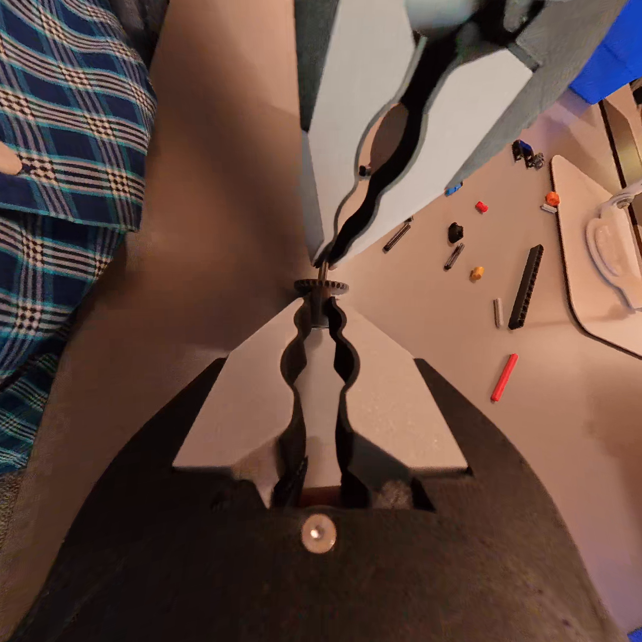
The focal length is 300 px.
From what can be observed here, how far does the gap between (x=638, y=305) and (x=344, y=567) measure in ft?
1.551

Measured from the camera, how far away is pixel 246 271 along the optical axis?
0.510 ft

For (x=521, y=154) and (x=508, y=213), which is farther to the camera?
(x=521, y=154)

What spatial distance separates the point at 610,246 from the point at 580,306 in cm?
10.9

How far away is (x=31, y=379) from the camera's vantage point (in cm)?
18.4

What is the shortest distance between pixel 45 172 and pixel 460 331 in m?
0.227

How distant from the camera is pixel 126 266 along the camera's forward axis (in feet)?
0.433

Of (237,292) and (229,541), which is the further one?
(237,292)

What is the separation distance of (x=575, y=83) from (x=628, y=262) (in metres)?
0.278

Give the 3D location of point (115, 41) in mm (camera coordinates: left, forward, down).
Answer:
(83, 123, -112)

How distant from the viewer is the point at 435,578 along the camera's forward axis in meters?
0.044

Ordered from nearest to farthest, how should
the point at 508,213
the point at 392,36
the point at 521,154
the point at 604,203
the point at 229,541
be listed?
the point at 229,541 → the point at 392,36 → the point at 508,213 → the point at 521,154 → the point at 604,203

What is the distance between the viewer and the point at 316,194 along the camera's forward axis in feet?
0.393

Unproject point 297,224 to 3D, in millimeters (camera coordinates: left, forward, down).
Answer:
(14, 177, -57)

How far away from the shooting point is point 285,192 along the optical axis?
179 millimetres

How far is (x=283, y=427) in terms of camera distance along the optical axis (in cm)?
7.1

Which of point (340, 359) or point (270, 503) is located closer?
point (340, 359)

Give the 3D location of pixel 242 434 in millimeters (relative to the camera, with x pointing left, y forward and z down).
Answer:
(19, 69, 27)

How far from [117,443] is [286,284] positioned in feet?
0.335

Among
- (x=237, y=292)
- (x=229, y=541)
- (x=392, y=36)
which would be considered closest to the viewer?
(x=229, y=541)

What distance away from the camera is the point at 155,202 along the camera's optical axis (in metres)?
0.145

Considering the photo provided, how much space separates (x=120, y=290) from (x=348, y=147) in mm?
110

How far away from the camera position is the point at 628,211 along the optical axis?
0.421 metres
